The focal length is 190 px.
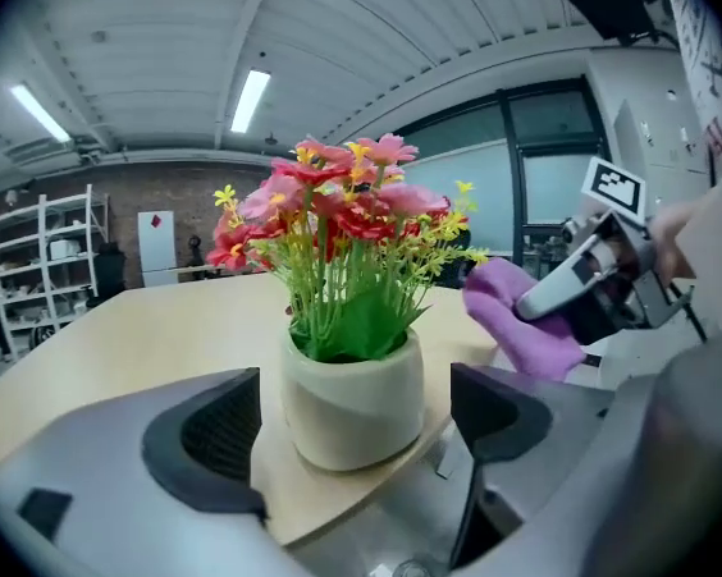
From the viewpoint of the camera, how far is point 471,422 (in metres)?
0.107

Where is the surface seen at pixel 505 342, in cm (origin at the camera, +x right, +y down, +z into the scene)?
(12.7, 4.9, 14.7)

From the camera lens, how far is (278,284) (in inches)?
27.20

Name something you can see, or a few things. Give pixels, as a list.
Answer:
- flower pot (351, 401)

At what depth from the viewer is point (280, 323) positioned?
0.371 m

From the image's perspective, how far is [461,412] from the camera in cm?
11.2

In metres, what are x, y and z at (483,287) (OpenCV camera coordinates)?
(0.127, 0.000, 0.182)

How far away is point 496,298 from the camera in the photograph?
0.548 ft

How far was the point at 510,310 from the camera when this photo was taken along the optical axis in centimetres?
15.7

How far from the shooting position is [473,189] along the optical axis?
193.5 cm

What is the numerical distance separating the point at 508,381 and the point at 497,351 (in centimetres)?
18.1

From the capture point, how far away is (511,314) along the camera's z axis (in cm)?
15.2
